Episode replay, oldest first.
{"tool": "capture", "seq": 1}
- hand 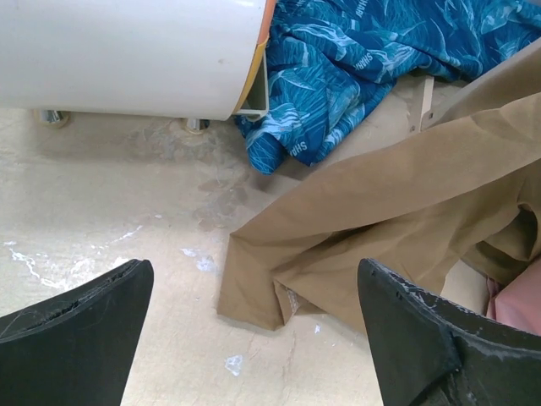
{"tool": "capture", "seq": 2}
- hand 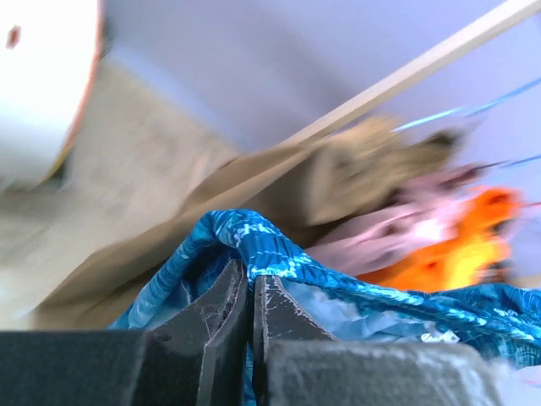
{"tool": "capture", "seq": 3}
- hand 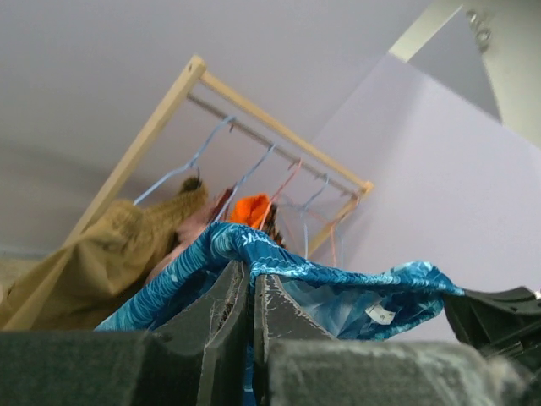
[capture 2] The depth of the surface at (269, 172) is 32.2 centimetres.
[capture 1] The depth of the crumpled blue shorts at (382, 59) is 38.4 centimetres.
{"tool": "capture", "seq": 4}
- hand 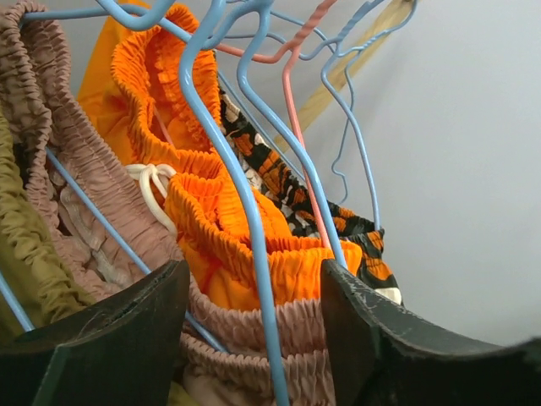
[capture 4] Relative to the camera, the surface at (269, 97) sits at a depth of 54.7 centimetres.
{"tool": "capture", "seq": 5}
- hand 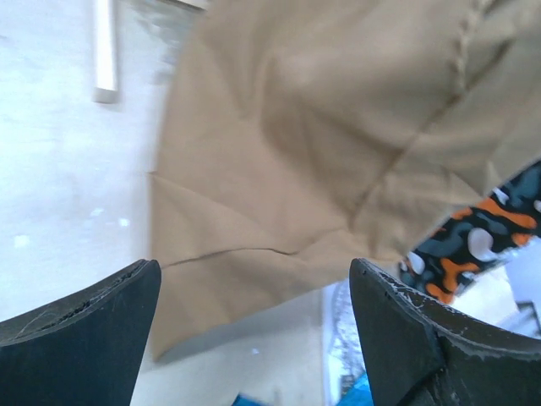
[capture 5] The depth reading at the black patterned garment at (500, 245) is 40.7 centimetres.
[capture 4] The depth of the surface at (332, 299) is 11.7 centimetres.
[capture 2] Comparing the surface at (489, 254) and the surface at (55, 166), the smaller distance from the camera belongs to the surface at (55, 166).
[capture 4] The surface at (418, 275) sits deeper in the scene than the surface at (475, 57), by 9.2 centimetres.
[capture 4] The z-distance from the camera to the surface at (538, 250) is 53.6 centimetres.
